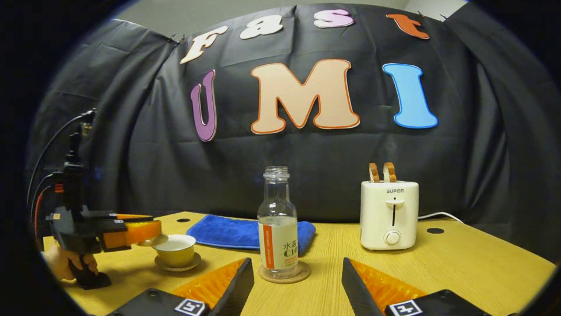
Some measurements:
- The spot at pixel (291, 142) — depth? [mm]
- 583 mm.
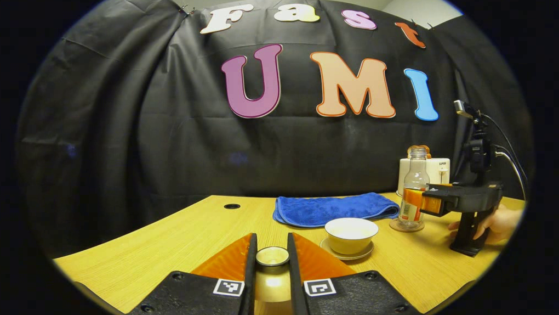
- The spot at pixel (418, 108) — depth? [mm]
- 556 mm.
